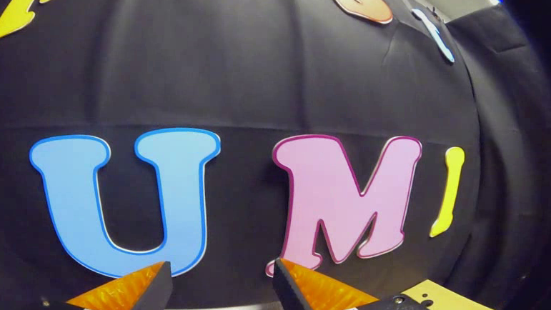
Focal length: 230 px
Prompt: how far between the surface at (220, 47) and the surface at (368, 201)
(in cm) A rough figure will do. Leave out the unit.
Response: 43

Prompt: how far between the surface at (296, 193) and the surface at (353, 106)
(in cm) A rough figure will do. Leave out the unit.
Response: 22

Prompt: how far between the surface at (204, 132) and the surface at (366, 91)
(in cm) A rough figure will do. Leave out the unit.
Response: 34

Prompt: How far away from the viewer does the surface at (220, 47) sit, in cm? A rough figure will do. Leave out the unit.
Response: 35

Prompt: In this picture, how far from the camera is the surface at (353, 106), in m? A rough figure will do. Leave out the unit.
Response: 0.43

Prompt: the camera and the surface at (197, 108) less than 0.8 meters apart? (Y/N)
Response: Y

